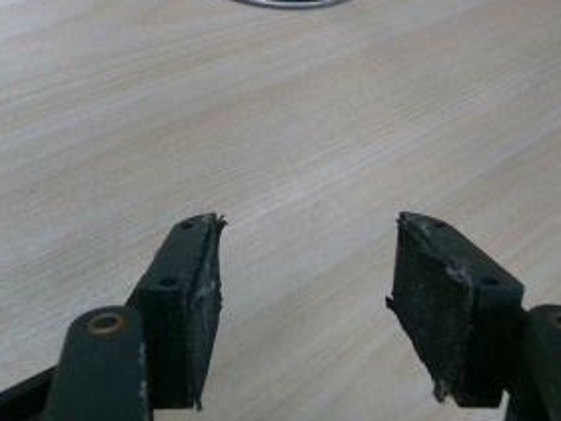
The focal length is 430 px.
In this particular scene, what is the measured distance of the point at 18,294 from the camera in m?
0.136

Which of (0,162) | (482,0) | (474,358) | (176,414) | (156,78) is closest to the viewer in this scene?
(474,358)

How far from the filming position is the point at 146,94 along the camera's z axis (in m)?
0.177

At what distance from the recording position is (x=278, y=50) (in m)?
0.202

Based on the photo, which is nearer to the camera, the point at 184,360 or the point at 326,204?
the point at 184,360

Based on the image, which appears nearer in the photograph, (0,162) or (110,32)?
(0,162)

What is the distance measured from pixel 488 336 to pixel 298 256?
10.0cm

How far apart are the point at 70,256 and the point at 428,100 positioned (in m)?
0.170

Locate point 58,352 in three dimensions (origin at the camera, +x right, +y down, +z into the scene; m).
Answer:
(-0.068, 0.044, 0.131)

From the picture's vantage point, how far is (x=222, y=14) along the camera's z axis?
0.204 meters

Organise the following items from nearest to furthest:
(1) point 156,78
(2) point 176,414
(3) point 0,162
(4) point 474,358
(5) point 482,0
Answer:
1. (4) point 474,358
2. (2) point 176,414
3. (3) point 0,162
4. (1) point 156,78
5. (5) point 482,0

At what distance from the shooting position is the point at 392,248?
171 mm

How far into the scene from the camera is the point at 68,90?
170mm

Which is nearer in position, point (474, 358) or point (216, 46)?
point (474, 358)

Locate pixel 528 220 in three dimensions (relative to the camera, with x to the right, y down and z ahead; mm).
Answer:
(109, 4, 192)

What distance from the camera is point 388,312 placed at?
160 millimetres

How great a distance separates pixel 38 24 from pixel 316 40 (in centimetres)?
12.2

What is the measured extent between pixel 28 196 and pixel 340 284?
0.377ft

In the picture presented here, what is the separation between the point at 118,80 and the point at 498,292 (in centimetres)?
16.3

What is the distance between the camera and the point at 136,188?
15.9 centimetres

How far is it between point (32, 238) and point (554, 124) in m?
0.241

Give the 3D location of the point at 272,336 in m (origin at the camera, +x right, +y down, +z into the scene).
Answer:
(-0.003, 0.043, 0.148)

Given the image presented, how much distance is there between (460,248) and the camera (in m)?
0.075
